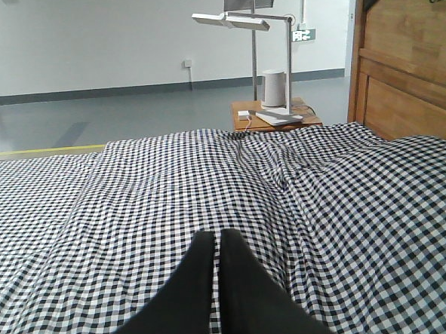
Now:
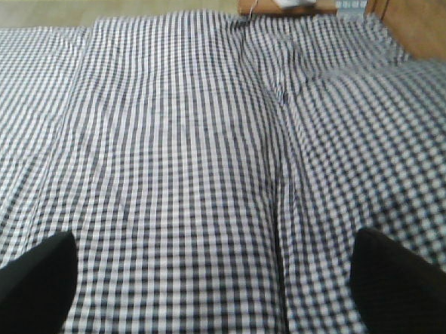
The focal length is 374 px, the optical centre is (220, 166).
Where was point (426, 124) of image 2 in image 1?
[422, 177]
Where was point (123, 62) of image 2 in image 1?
[129, 169]
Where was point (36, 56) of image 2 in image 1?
[49, 176]
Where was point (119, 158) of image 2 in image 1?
[121, 241]
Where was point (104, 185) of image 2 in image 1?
[104, 265]
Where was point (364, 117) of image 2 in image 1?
[361, 183]
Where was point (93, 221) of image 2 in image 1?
[90, 296]
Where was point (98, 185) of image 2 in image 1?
[98, 266]
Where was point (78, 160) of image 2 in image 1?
[79, 246]
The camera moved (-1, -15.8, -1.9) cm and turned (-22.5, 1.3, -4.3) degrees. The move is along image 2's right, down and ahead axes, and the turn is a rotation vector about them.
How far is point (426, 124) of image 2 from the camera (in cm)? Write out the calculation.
In image 1: (422, 177)
Lens distortion: small
Corrected for the turn = (422, 177) rotated by (22.5, -1.3, 4.3) degrees = (427, 41)
Disparity in y = 41 - 124 = -83 px
Pixels from centre = 41 - 166 = -125 px
Depth = (focal length · move down - pixels from centre · move ahead) / disparity = (374 · (-15.8) - (-125) · (-1.9)) / (-83) = (-5909.2 - 237.5) / (-83) = -6146.7 / (-83) = 74.1 cm
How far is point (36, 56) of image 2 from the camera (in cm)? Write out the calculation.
In image 1: (49, 176)
Lens distortion: small
Corrected for the turn = (49, 176) rotated by (22.5, -1.3, 4.3) degrees = (30, 7)
Disparity in y = 7 - 56 = -49 px
Pixels from centre = 7 - 166 = -159 px
Depth = (focal length · move down - pixels from centre · move ahead) / disparity = (374 · (-15.8) - (-159) · (-1.9)) / (-49) = (-5909.2 - 302.1) / (-49) = -6211.3 / (-49) = 126.8 cm
